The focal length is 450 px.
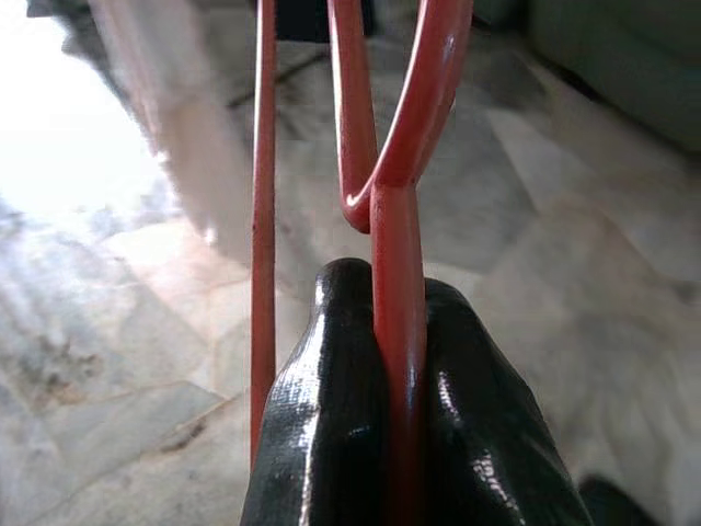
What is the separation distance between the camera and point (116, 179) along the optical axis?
1.086 m

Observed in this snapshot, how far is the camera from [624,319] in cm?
83.8

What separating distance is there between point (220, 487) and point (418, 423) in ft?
2.601

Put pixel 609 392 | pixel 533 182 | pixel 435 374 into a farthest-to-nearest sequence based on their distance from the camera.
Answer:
1. pixel 533 182
2. pixel 609 392
3. pixel 435 374

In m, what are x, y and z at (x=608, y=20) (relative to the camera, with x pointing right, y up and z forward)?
(0.510, 0.494, 0.878)

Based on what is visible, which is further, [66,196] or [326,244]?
[66,196]

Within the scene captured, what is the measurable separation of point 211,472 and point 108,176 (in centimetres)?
76.6

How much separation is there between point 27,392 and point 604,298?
3.705ft

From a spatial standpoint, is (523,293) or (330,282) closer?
(330,282)

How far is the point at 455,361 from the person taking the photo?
0.201 ft

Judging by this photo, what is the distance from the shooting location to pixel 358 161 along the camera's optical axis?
0.081 metres

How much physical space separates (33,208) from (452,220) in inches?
39.45

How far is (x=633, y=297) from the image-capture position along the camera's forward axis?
2.799 feet

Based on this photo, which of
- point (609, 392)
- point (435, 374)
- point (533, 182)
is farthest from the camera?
point (533, 182)

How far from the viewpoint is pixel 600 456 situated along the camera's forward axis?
2.417ft

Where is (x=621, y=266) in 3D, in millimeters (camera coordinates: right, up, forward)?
(534, -3, 876)

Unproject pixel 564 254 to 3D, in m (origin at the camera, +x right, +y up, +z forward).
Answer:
(0.426, 0.022, 0.892)

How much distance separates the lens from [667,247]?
0.888 m

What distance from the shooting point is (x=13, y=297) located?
3.112 feet

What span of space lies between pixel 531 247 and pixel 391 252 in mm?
910

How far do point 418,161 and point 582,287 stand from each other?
91.1 centimetres

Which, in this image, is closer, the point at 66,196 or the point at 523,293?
the point at 523,293

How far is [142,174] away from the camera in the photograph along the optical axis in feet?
3.553
